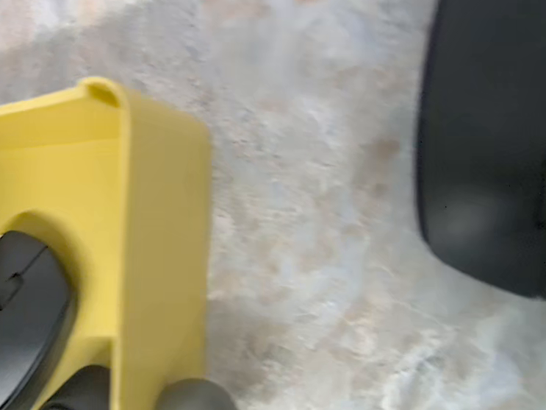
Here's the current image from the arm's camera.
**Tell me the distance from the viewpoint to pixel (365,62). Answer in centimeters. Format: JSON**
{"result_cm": 17.2}

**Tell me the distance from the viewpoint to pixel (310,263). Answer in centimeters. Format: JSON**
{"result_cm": 17.4}

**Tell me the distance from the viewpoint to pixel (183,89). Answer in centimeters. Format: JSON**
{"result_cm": 19.3}

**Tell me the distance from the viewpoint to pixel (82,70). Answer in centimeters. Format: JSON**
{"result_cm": 21.1}

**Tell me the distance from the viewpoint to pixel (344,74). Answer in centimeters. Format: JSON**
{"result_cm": 17.4}

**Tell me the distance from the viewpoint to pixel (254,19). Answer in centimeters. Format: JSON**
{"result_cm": 18.5}

